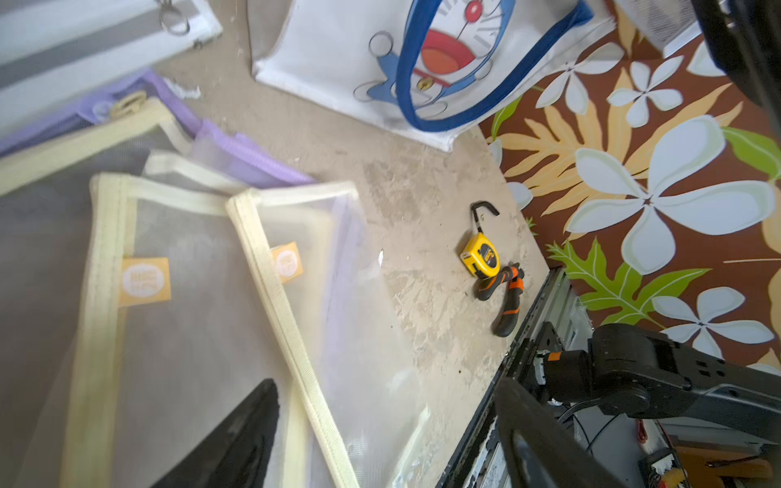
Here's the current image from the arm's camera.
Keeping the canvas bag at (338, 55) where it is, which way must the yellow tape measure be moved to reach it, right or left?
Left.
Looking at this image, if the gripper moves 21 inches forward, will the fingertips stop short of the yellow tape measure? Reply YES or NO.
NO.
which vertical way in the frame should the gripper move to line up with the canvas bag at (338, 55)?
Up.
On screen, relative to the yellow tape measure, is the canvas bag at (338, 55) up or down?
Up.
